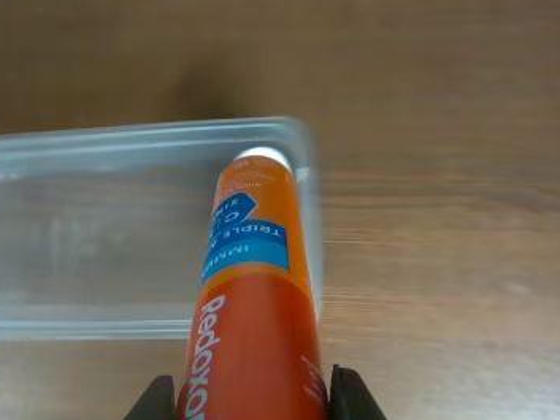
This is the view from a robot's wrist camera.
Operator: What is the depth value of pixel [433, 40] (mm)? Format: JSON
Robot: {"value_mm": 414}
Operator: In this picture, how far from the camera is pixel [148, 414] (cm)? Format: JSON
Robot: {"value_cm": 7.3}
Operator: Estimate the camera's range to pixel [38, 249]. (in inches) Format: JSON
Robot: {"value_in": 16.5}
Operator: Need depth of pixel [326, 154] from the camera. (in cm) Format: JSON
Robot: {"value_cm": 41.2}
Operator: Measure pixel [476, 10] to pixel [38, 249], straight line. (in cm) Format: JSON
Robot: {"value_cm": 40.2}
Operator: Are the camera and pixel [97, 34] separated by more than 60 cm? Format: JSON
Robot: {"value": false}
